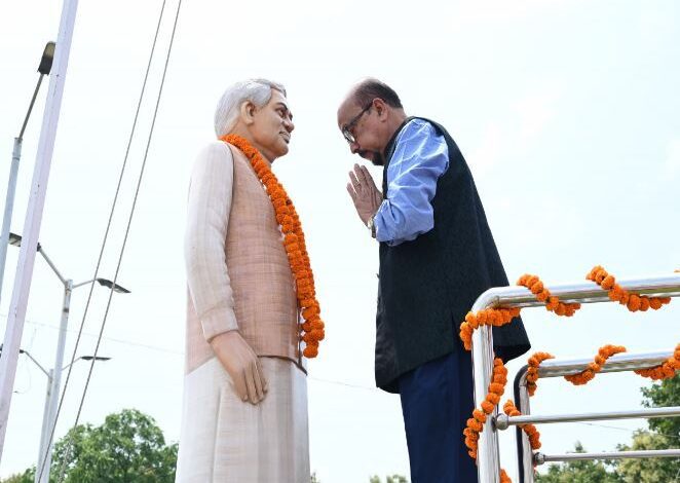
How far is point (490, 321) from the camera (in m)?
2.561
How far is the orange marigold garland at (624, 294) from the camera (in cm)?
247.1
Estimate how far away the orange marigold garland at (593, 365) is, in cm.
277.1
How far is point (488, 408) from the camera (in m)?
2.500
